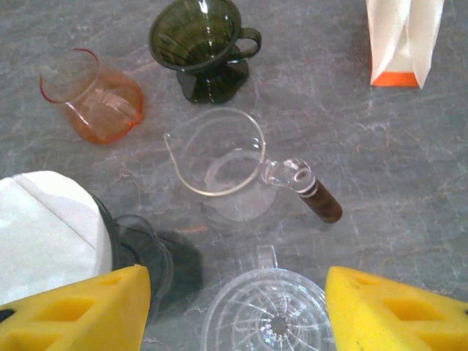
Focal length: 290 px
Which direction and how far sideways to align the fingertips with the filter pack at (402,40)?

Right by 16.4 centimetres

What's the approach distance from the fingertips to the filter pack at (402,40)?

About 24.2 centimetres

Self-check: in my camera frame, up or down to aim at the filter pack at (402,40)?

Up

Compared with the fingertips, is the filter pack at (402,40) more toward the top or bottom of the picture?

Top

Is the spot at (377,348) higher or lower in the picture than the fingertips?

Lower

